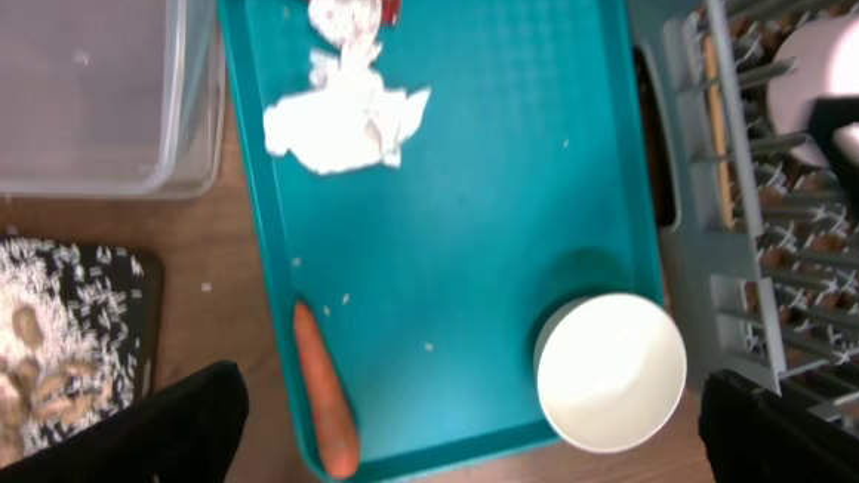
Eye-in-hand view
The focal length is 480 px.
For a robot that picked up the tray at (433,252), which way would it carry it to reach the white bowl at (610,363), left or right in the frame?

right

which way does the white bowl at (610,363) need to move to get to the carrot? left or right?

left

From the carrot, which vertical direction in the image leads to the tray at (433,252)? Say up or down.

up

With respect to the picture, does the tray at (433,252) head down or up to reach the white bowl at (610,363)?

down

